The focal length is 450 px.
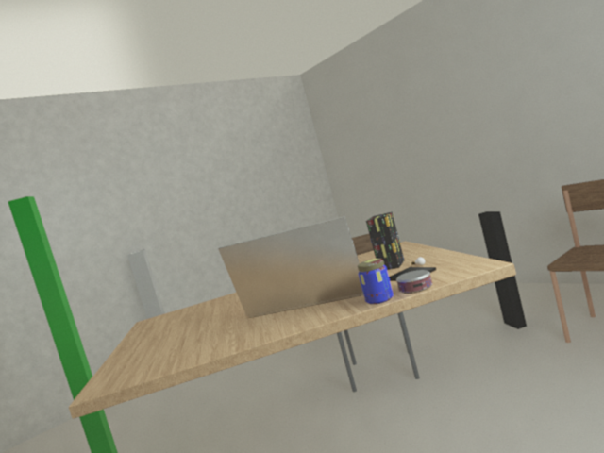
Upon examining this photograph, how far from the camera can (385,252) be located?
1.398 m

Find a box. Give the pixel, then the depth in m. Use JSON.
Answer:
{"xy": [385, 240], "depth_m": 1.391}

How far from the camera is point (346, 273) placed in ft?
3.873

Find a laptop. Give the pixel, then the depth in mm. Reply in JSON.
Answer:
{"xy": [294, 268], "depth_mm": 1200}

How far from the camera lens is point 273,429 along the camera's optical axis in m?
2.525

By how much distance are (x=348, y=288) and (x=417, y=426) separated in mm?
1356

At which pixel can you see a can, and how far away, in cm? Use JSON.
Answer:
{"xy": [414, 281], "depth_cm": 109.2}

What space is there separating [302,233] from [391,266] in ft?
1.252

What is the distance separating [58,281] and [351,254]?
5.326ft

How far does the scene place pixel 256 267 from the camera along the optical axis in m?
1.219

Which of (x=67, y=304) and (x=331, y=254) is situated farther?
(x=67, y=304)

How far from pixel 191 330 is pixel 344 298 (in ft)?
1.541

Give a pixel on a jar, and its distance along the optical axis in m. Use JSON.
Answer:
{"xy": [375, 281], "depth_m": 1.080}

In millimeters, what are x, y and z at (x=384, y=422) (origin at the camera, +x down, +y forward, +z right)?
(1000, 2302, 422)

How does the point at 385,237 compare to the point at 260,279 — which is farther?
the point at 385,237

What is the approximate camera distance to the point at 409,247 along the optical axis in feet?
5.443

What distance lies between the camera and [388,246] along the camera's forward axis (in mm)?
1391

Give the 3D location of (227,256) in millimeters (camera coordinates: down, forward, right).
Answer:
(80, 1220, -200)

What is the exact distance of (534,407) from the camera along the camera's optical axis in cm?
209.3

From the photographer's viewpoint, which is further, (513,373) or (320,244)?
(513,373)

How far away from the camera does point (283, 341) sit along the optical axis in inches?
40.86
